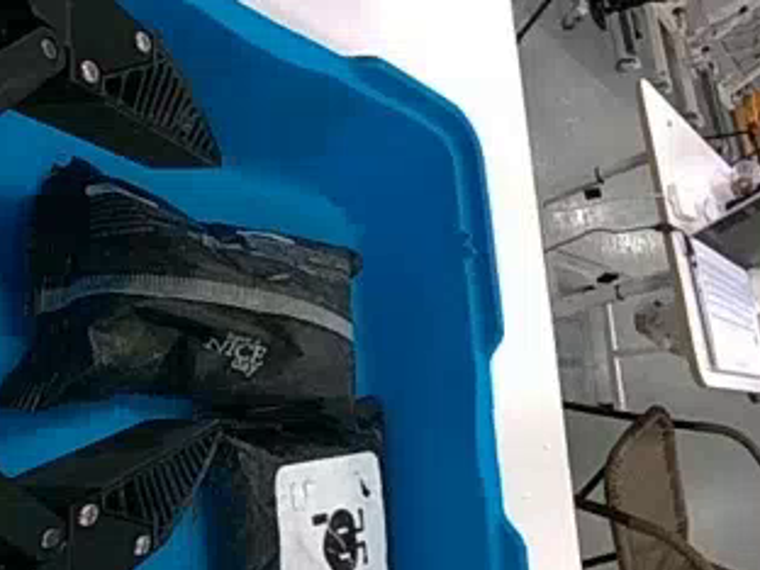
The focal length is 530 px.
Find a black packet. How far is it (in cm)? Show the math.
Location: (191, 310)
Opposite edges: (32, 280), (352, 357)
Size in the image = √((352 - 32)² + (357 - 280)²) = 329 px
Actual size ≈ 11.5 cm
Distance = focal length × actual size / size in the image = 530 × 11.5 / 329 = 18.5 cm
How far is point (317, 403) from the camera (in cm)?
21.7
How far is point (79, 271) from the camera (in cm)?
16.8
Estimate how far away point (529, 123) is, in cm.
221.3
